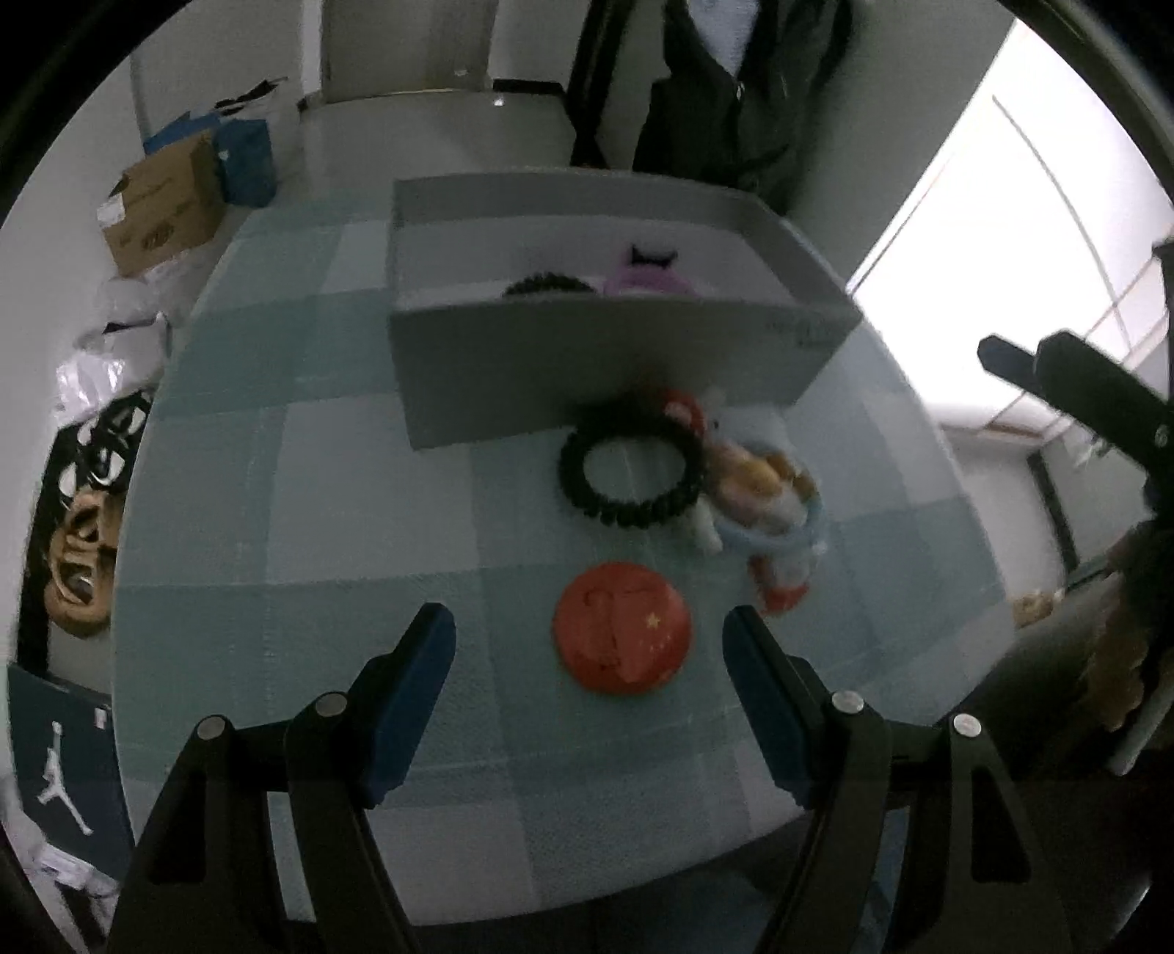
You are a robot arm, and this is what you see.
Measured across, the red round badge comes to 4.3 cm.
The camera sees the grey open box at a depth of 14.4 cm.
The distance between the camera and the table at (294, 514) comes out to 13.2 cm.
